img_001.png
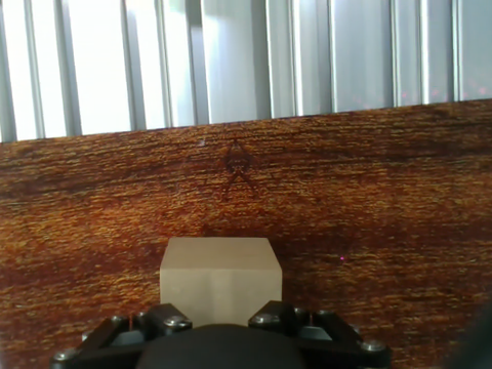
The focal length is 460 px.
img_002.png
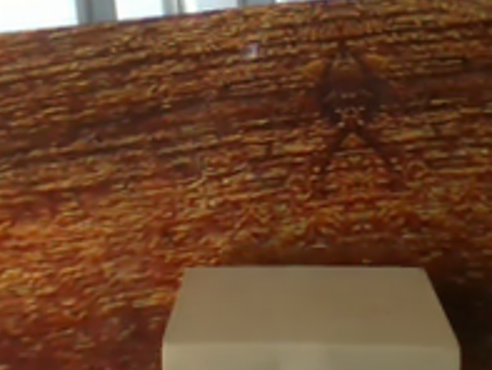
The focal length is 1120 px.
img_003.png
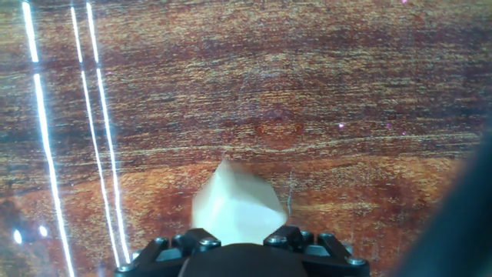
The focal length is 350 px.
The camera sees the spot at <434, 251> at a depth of 35.7 cm.
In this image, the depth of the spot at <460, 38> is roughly 31.4 cm.
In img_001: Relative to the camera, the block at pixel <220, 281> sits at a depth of 19.6 cm.
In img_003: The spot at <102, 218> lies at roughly 36.8 cm from the camera.
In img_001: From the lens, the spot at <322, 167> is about 29.7 cm away.
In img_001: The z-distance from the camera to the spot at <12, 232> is 28.8 cm.
